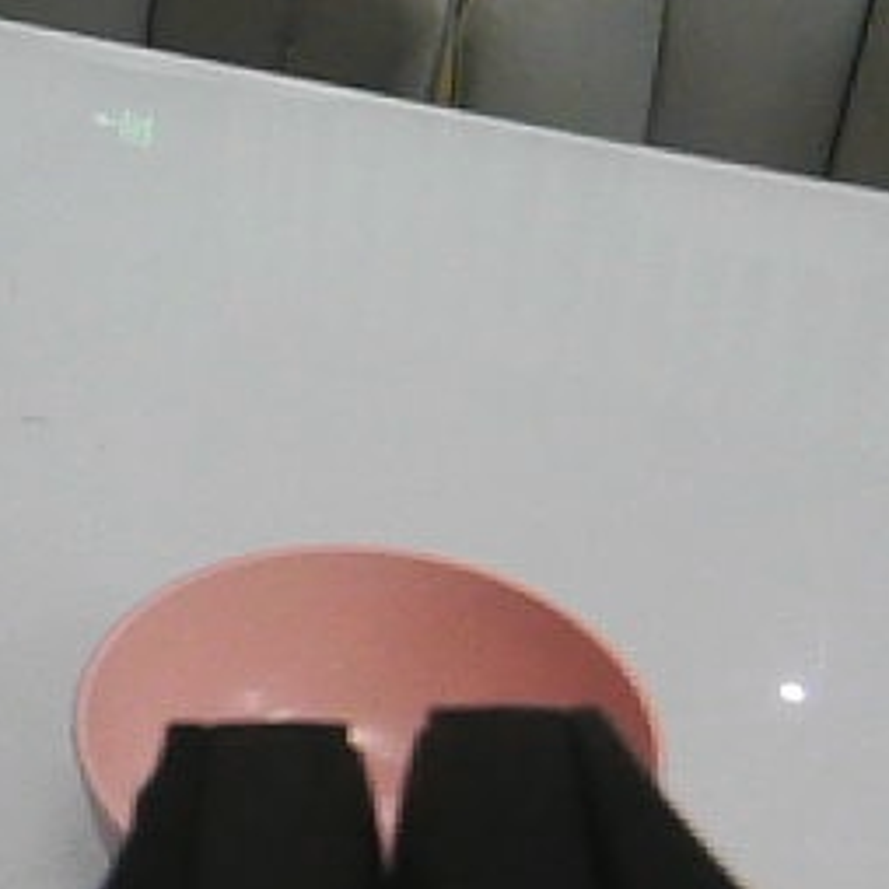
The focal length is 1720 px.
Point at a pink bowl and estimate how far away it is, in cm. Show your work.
Location: (351, 635)
Opposite edges: (78, 691), (642, 691)
Apparent span = 642 - 78 = 564 px
True span: about 13.4 cm
Distance = focal length * true span / apparent span = 1720 * 13.4 / 564 = 40.9 cm
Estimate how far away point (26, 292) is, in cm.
69.8
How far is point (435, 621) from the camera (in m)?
0.446
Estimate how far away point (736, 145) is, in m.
1.156
